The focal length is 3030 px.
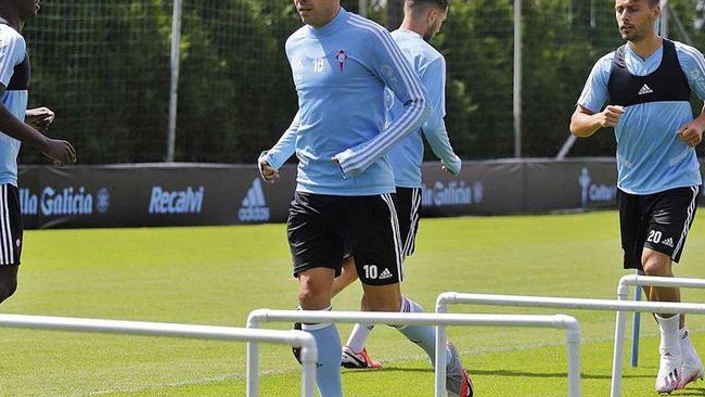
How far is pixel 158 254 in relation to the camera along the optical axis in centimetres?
3561

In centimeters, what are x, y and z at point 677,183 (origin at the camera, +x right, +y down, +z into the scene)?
(183, -8, 1708)

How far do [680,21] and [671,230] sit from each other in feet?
185

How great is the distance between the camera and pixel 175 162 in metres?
52.7

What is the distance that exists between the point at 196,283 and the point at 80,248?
28.1 ft

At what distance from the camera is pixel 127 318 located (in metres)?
22.5

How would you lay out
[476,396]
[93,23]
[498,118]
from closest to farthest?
[476,396] → [93,23] → [498,118]

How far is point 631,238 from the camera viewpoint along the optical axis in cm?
1755

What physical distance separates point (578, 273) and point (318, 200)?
17970 mm

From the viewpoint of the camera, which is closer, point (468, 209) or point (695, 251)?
point (695, 251)

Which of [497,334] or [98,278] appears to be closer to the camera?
[497,334]

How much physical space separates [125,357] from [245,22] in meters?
38.7

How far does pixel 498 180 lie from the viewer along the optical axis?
5547 cm

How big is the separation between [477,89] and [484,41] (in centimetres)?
129

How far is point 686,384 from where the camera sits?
54.6 ft

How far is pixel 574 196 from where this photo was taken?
191ft

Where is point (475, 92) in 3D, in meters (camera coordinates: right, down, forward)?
(2.62, -2.25, 64.47)

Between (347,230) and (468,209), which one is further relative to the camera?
(468,209)

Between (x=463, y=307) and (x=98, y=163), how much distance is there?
30.2m

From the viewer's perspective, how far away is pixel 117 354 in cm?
1894

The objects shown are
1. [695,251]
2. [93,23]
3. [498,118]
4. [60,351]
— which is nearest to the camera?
[60,351]

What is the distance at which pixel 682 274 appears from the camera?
104 feet

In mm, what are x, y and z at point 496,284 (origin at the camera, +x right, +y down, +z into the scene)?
(1364, 819, 28784)
